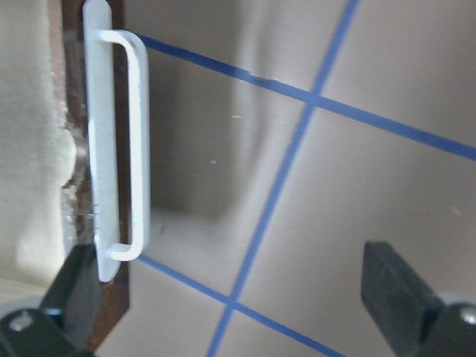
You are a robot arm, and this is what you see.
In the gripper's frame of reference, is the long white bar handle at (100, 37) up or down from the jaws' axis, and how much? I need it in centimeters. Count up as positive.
8.1

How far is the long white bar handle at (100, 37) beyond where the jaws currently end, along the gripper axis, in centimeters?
13.8

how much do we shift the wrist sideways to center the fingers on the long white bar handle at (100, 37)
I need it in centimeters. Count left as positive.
7.6

